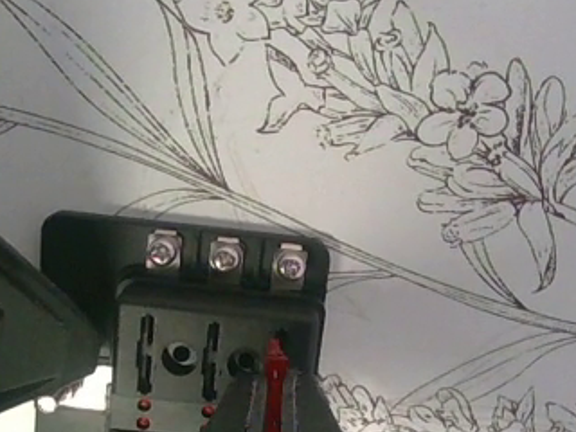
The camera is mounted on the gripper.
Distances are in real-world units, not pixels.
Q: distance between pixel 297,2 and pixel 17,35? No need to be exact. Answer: 7 centimeters.
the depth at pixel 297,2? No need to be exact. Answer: 17 centimeters.
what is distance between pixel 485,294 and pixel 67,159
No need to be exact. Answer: 11 centimeters.
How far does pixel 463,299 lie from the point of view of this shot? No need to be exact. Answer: 18 centimeters.
